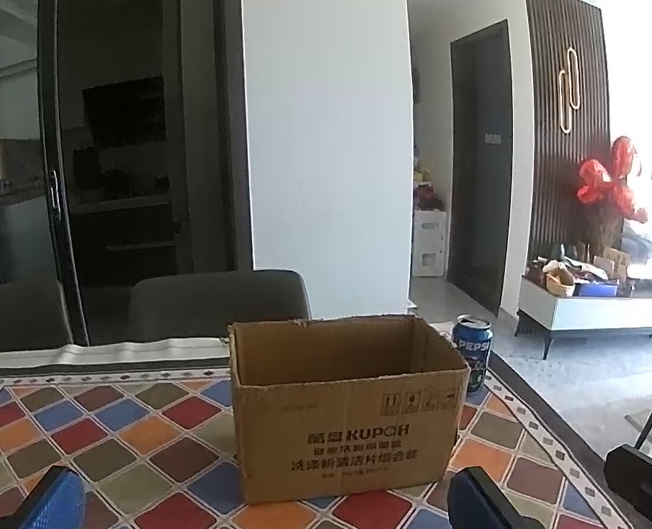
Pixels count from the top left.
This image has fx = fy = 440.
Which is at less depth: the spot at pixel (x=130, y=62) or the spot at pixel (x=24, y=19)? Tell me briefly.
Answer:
It looks like the spot at pixel (x=24, y=19) is nearer.
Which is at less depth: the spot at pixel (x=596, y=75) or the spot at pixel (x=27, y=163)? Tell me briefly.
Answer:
It looks like the spot at pixel (x=27, y=163) is nearer.
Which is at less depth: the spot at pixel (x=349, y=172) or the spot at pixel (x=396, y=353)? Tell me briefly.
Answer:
It looks like the spot at pixel (x=396, y=353) is nearer.
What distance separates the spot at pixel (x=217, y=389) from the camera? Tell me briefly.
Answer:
0.64 meters.
